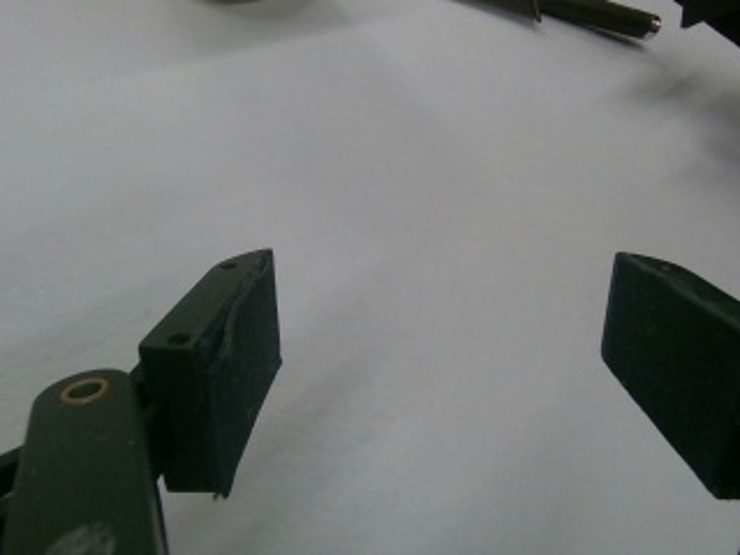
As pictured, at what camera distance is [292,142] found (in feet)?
0.679

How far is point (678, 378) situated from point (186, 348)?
7.7 centimetres

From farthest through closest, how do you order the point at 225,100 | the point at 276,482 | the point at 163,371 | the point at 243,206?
the point at 225,100 → the point at 243,206 → the point at 276,482 → the point at 163,371

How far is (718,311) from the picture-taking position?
0.243ft

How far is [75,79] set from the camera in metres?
0.188

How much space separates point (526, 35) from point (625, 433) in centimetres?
27.1

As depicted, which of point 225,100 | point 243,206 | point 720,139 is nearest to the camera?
point 243,206

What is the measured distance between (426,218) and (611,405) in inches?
4.02

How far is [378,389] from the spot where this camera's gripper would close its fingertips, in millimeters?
59

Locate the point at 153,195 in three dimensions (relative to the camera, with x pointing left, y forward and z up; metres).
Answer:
(0.073, 0.172, 0.028)

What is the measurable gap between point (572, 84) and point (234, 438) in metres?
0.322

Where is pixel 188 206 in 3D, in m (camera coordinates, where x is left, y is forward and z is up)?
(0.062, 0.174, 0.024)

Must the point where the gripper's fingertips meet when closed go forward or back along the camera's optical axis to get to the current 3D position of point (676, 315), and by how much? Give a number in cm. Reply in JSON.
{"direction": "back", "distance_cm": 2.9}

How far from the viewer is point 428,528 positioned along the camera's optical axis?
140 mm

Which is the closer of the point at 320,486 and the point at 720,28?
the point at 320,486

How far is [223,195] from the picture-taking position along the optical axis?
0.593 ft

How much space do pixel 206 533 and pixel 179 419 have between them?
0.231 feet

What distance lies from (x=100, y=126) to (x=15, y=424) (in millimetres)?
106

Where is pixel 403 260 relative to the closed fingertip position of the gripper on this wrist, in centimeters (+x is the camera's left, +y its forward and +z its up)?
(0.2, 8.1, 0.9)

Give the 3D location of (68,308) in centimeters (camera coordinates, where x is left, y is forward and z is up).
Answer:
(8.4, 14.2, -0.9)

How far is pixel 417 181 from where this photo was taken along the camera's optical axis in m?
0.218

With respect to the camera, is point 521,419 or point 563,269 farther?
point 563,269

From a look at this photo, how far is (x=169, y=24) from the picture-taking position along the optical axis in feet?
0.731

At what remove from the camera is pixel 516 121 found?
0.272 m

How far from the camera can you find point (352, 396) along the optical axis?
0.508 feet

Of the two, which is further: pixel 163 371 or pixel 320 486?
pixel 320 486

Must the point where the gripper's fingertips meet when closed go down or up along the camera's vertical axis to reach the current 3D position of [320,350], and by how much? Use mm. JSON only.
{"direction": "down", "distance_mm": 21}
